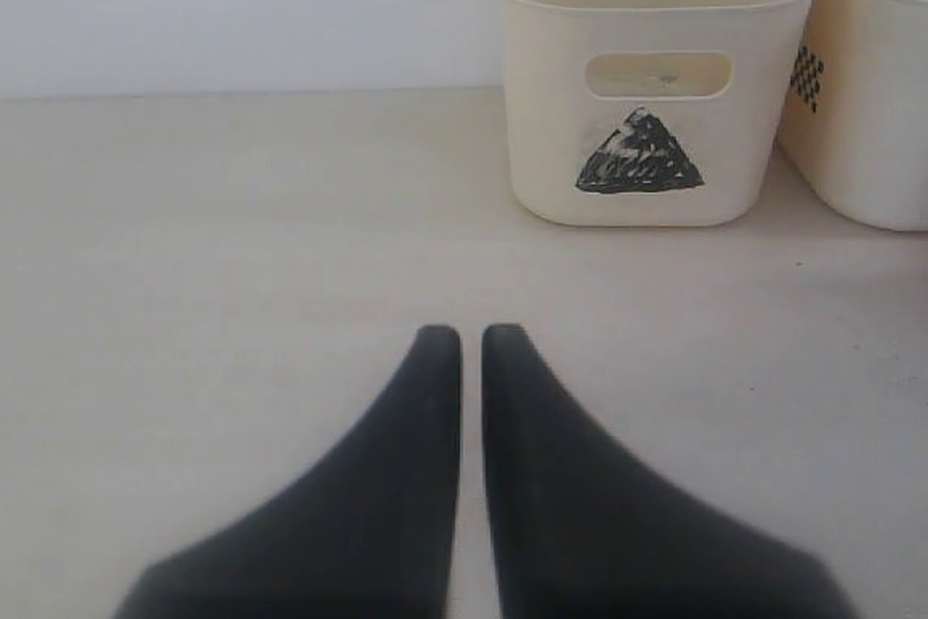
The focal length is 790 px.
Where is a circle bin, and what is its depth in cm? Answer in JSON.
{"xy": [654, 21], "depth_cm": 40.1}
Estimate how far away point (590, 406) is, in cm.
36.5
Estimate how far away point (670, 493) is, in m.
0.071
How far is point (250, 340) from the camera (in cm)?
41.1
